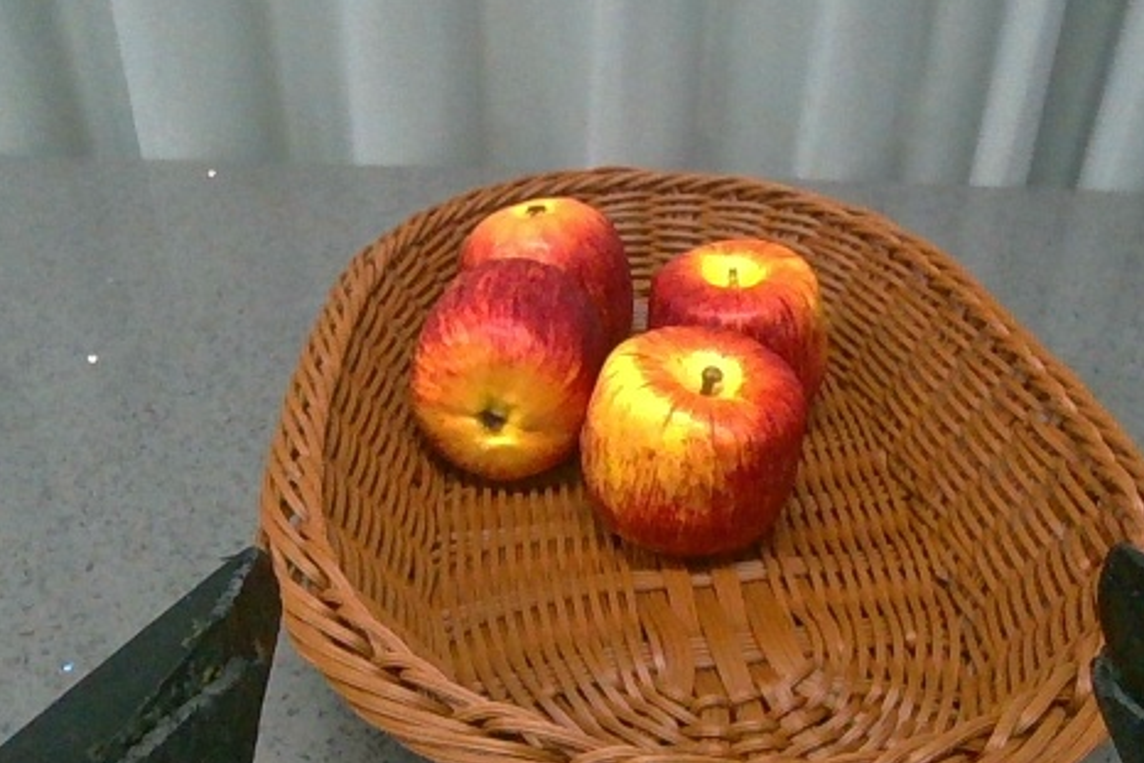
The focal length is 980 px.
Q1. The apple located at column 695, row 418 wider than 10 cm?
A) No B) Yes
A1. A

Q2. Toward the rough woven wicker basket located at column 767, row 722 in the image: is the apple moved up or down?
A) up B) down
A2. B

